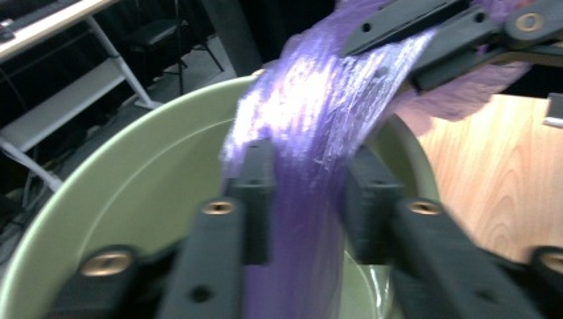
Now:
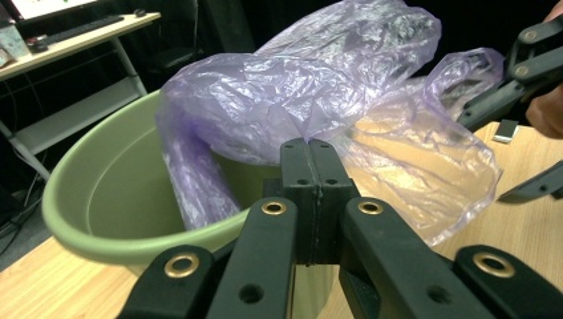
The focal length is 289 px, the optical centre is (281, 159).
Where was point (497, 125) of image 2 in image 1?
[545, 103]
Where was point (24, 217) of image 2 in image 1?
[25, 217]
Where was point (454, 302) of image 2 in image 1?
on the gripper
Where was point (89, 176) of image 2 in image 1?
[63, 260]
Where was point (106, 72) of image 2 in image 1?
[86, 55]
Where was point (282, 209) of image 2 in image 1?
on the gripper
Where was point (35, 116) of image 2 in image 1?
[17, 110]
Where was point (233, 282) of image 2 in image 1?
on the gripper
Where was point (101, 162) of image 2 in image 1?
[78, 233]
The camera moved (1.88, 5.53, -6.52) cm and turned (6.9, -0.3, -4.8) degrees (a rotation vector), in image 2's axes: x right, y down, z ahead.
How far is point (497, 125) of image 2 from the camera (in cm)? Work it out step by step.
Same point in image 1: (545, 103)
Lens distortion: small
Without the rotation = (545, 103) rotated by (-6.9, 0.3, 4.8) degrees = (547, 160)
Shift in x = 547 - 497 = 50 px
Pixels from centre = 547 - 281 = 266 px
Depth = (focal length * move right - pixels from centre * move ahead) / shift = (289 * 1.88 - 266 * (-6.52)) / 50 = (543.32 - (-1734.32)) / 50 = 2277.64 / 50 = 45.6 cm
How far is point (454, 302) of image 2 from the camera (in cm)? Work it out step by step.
Same point in image 1: it moves with the camera, so can't triangulate
Depth by eye ≈ 4.7 cm
